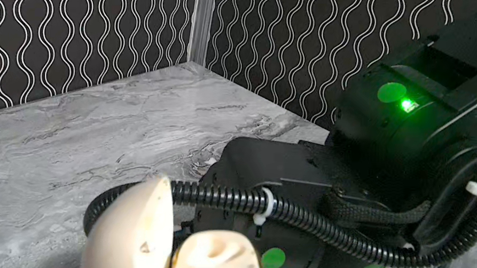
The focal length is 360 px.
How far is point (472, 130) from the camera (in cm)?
17.1
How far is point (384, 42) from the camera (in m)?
0.707
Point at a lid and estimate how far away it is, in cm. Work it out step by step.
Pixel: (130, 242)
Edges: (86, 243), (166, 262)
Span in the image = sqrt((166 - 86)**2 + (262 - 243)**2) = 82 px
Real span ~ 1.7 cm
Depth = focal length * real span / span in the image = 360 * 1.7 / 82 = 7.5 cm
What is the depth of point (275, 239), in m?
0.178
